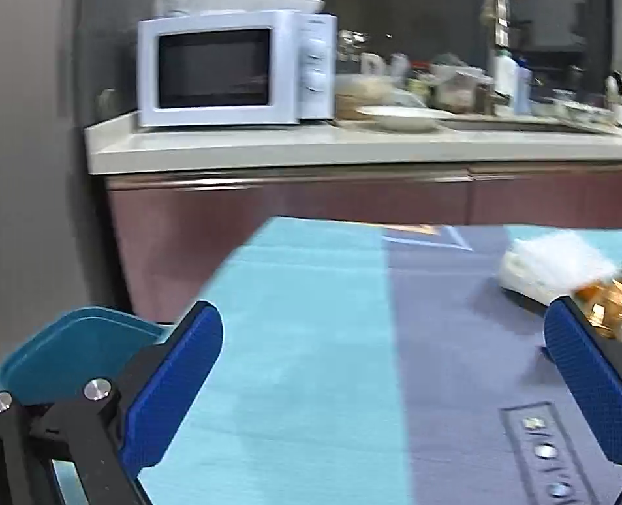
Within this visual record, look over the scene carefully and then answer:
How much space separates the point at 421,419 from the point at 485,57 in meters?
1.343

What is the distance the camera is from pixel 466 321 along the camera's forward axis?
342 millimetres

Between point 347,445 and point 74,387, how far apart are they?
0.394m

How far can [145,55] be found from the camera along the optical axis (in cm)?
78.4

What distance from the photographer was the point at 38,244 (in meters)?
0.632

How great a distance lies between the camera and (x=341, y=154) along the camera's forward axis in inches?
28.26

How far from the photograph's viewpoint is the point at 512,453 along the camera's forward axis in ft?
0.683

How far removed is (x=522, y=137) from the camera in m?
0.809

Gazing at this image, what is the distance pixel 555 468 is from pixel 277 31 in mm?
835

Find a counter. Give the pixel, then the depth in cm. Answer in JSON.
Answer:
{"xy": [411, 147], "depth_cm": 72.9}

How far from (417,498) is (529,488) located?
0.066 m

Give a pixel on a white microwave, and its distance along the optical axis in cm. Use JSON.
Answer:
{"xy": [235, 68], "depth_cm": 79.3}

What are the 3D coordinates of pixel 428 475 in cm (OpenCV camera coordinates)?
(6.1, 13.5, 20.5)

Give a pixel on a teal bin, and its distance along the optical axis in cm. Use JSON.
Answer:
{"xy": [72, 355], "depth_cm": 44.2}

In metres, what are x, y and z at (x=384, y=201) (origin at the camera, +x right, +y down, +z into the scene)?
(0.141, -0.096, 0.760)

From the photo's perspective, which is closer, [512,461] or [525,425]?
[512,461]

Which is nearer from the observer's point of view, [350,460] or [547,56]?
[350,460]

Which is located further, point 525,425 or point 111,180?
point 111,180

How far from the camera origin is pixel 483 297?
0.377 m

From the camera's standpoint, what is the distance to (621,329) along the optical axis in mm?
239
